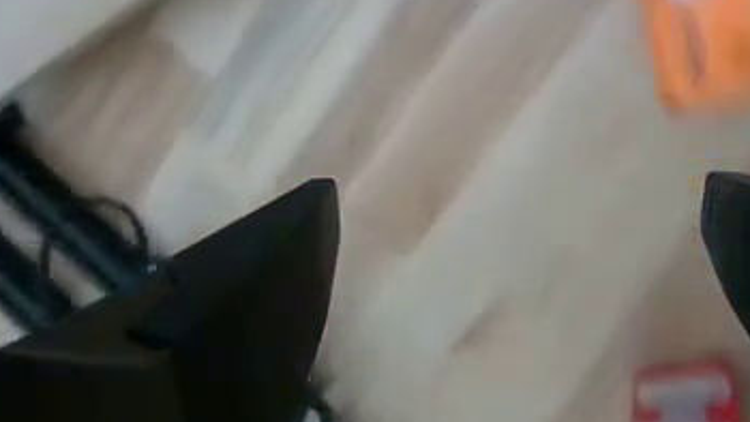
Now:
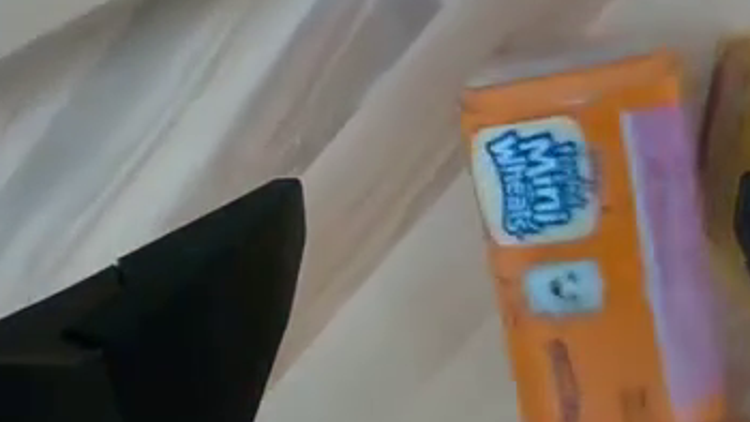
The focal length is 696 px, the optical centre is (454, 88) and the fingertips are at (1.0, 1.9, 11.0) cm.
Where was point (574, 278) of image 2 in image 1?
out of view
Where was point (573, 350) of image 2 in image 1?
[697, 17]
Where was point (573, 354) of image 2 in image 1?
[697, 21]
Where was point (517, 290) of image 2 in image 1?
out of view
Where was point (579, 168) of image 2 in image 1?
out of view
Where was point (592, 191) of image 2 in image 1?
out of view
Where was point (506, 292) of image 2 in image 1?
out of view
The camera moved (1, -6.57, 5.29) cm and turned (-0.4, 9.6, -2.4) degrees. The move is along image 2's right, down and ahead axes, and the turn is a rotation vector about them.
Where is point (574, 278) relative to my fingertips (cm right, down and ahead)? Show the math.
In image 1: out of view, so can't triangulate
Depth by eye ≈ 12.7 cm
Right of the camera = (x − centre x) × depth / focal length = (574 − 454) × 12.7 / 696 = 2.2 cm
Down from the camera = (y − centre y) × depth / focal length = (278 − 88) × 12.7 / 696 = 3.5 cm
From the fingertips = (right, down, depth) − fingertips = (2.2, 3.5, 12.7) − (1.0, 1.9, 11.0) = (1.2, 1.6, 1.7) cm
Is that point where the fingertips would close? no
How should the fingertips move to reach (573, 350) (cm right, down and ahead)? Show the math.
In image 1: (697, 17)
Lens distortion: small
With the camera's turn undone = (697, 17) rotated by (0.4, -9.6, 2.4) degrees = (575, 23)
Parallax in y = 23 − 350 = -327 px
Pixels from centre = 23 − 88 = -65 px
Depth = (focal length × move down − pixels from centre × move ahead) / parallax = (696 × (-6.57) − (-65) × 5.29) / (-327) = (-4572.72 − (-343.85)) / (-327) = -4228.87 / (-327) = 12.9 cm
Right of the camera = (x − centre x) × depth / focal length = (573 − 454) × 12.9 / 696 = 2.2 cm
Down from the camera = (y − centre y) × depth / focal length = (350 − 88) × 12.9 / 696 = 4.9 cm
From the fingertips = (right, down, depth) − fingertips = (2.2, 4.9, 12.9) − (1.0, 1.9, 11.0) = (1.2, 3.0, 1.9) cm
Is that point where the fingertips would close? no
